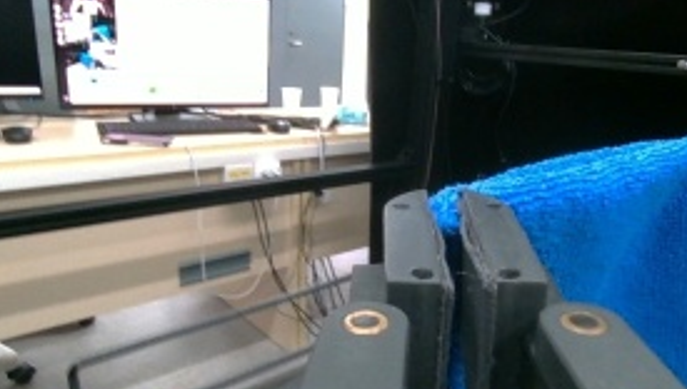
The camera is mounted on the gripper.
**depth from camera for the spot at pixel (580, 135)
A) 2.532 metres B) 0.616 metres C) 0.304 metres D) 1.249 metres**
D

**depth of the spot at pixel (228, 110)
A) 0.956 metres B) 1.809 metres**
B

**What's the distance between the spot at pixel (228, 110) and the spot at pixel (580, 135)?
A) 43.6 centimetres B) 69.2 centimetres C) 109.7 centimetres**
C

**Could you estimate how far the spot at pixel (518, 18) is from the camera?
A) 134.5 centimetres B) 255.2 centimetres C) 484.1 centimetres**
A

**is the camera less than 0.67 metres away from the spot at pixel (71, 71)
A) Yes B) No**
B

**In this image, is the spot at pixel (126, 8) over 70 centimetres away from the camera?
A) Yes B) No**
A

